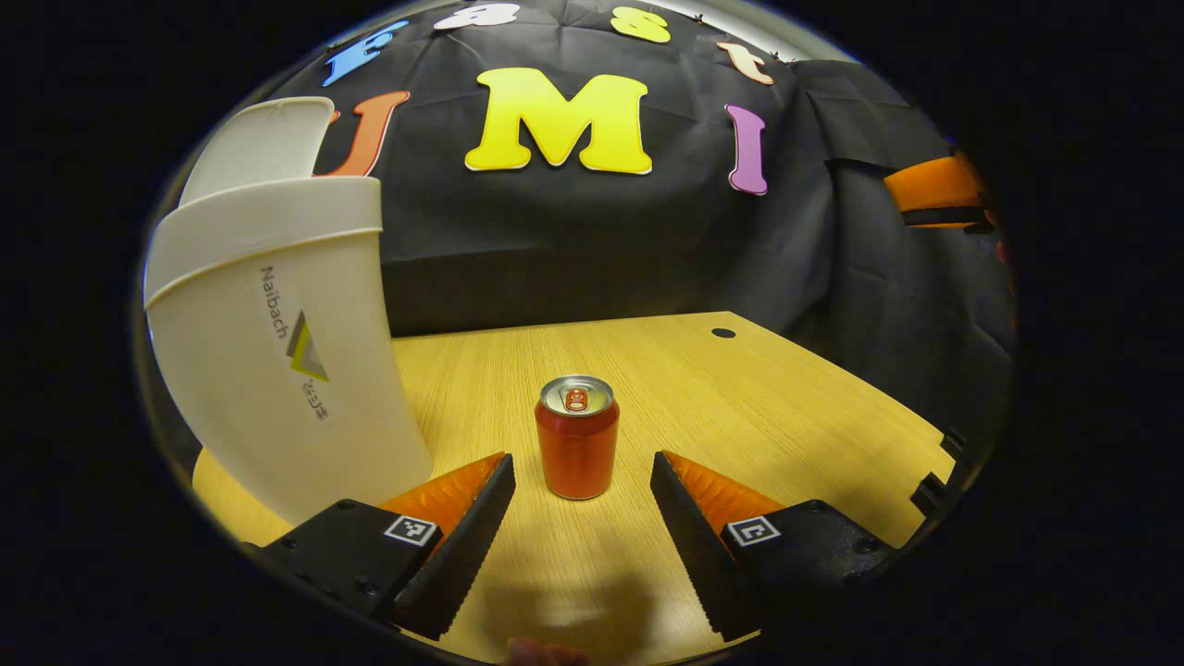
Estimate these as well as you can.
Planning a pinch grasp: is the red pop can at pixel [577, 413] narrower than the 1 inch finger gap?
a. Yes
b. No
b. No
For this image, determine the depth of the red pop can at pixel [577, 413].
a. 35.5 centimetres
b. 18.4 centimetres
b. 18.4 centimetres
